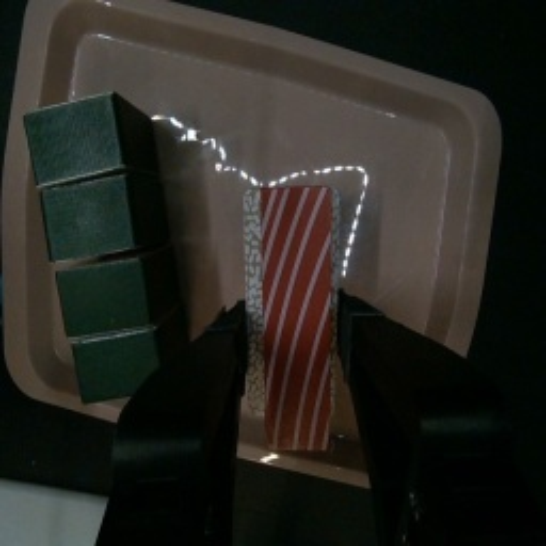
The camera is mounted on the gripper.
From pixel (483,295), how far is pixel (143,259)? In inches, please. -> Roughly 6.3 in
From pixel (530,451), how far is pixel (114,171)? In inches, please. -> Roughly 8.8 in
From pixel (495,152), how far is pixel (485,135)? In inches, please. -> Roughly 0.3 in
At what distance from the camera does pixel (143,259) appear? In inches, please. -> Roughly 4.9 in
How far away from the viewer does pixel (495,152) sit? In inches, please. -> Roughly 5.9 in
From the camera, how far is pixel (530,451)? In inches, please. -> Roughly 6.9 in
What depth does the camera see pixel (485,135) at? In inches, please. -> Roughly 5.9 in
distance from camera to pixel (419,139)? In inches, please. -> Roughly 6.1 in
